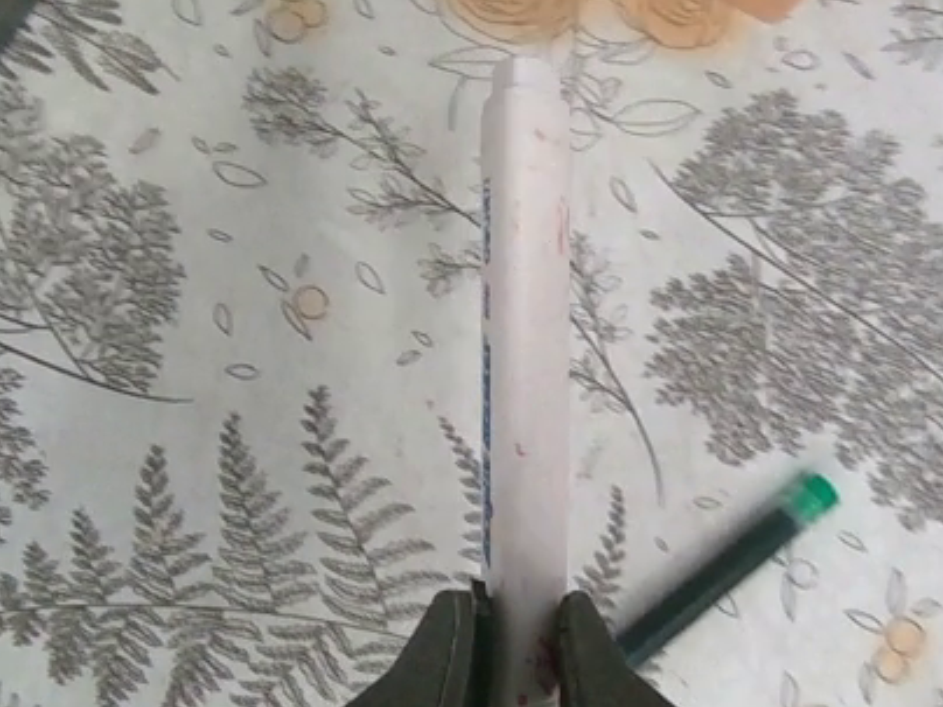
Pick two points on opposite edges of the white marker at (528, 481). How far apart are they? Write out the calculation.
True span ≈ 1.2 cm
Endpoints: (486, 482), (567, 481)
Span in pixels = √((567 − 486)² + (482 − 481)²) = 81 px
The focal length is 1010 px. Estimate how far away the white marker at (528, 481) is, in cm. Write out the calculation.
Depth = focal length × true span / span in pixels = 1010 × 1.2 / 81 = 15.0 cm
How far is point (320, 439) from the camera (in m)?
0.223
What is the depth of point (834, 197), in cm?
24.5
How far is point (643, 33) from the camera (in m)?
0.237
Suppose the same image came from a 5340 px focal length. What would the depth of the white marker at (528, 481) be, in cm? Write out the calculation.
Depth = focal length × true span / span in pixels = 5340 × 1.2 / 81 = 79.1 cm
